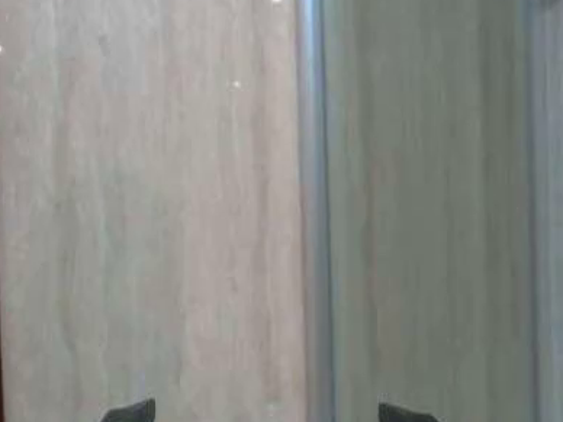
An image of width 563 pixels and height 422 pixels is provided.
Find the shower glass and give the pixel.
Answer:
[456, 195]

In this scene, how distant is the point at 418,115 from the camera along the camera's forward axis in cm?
70.2

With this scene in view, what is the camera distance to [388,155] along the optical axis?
2.446ft

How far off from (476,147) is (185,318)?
44.7cm

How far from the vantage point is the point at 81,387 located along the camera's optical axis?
0.632 metres

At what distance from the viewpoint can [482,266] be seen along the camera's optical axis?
0.615m

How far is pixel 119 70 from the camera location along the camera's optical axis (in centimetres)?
69.2

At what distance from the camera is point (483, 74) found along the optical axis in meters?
0.622

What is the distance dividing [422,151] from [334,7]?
0.958 feet

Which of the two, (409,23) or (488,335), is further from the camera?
(409,23)

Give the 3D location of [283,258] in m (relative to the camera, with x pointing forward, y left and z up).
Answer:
(0.831, -0.001, -0.064)

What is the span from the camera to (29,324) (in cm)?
60.2

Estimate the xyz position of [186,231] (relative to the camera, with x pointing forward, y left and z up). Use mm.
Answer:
(732, 150, -24)

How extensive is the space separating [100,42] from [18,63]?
11.4 cm

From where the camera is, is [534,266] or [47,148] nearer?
[534,266]

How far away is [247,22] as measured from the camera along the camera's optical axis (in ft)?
2.677

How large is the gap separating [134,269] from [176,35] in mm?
280

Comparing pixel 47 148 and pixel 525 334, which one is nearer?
pixel 525 334
